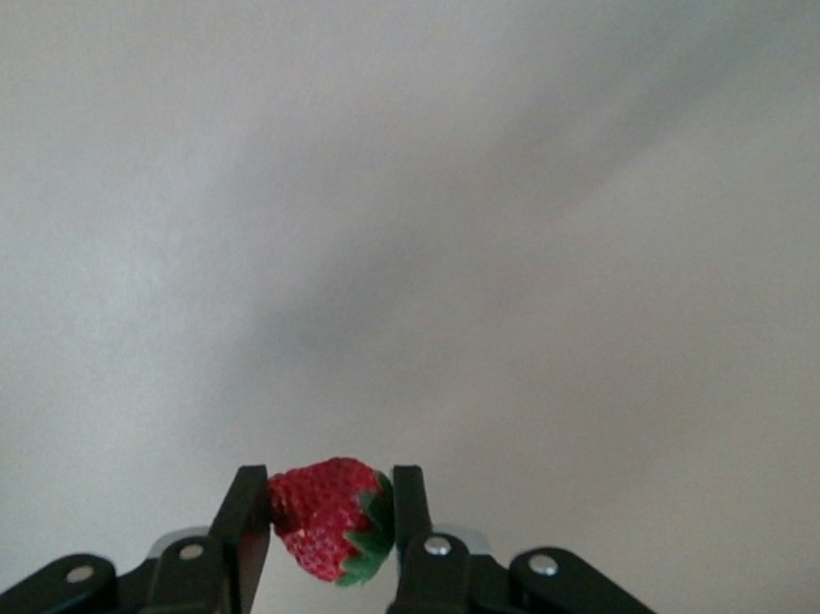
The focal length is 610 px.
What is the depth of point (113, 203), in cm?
29.6
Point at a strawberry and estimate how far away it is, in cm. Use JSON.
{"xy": [331, 506], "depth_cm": 15.2}
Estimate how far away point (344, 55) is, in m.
0.257
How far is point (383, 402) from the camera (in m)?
0.331
